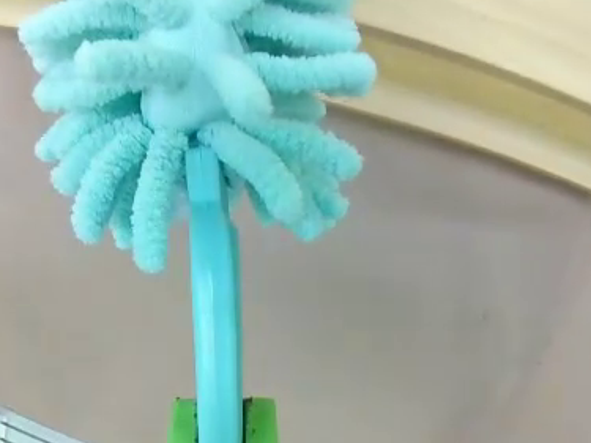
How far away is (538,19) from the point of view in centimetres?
23.3

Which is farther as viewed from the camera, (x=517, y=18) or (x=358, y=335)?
(x=358, y=335)

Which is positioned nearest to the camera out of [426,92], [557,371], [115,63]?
[115,63]

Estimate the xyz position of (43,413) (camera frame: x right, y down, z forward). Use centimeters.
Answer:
(-30.1, 22.8, 60.8)

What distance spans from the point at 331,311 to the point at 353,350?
1.88 inches

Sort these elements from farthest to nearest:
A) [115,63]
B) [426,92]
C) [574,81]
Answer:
1. [426,92]
2. [574,81]
3. [115,63]

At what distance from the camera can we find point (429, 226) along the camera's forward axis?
0.57 meters

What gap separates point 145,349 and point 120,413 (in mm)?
86

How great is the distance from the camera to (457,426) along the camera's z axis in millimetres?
574

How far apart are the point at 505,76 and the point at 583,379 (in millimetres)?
456

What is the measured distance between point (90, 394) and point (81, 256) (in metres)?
0.16

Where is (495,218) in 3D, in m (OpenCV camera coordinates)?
(0.208, -0.007, 0.568)

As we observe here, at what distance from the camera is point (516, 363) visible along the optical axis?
56.8 centimetres

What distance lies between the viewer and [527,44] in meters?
0.23

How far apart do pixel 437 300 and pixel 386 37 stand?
38.0 cm

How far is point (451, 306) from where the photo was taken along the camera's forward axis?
572mm

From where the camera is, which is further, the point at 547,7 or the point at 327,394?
the point at 327,394

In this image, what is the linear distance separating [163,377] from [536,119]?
17.92 inches

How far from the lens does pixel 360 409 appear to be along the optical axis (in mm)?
581

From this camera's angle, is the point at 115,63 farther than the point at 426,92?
No

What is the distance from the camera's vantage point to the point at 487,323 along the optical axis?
56.9cm

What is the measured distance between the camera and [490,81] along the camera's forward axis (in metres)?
0.41

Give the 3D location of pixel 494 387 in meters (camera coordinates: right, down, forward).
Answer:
(0.217, 0.171, 0.570)
